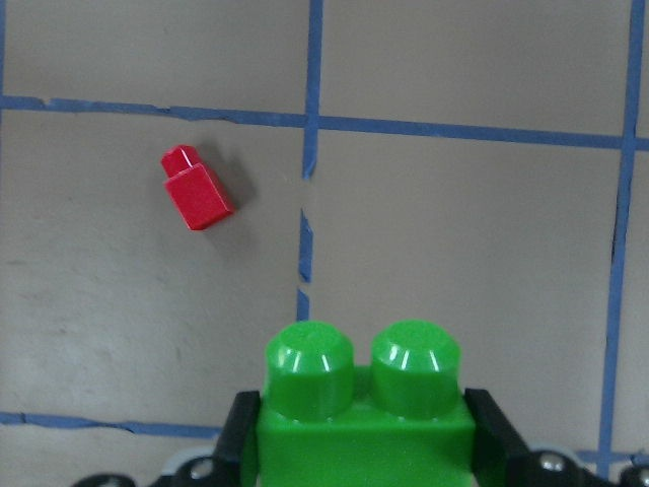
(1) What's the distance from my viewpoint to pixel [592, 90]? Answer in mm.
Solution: 347 mm.
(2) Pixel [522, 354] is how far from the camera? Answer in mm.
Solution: 357 mm.
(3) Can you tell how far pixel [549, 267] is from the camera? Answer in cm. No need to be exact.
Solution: 35 cm.
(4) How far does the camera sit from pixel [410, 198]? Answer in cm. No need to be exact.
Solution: 35 cm.
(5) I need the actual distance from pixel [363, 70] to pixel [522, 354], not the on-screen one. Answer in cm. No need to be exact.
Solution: 25 cm.
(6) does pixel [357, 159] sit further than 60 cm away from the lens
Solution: No.
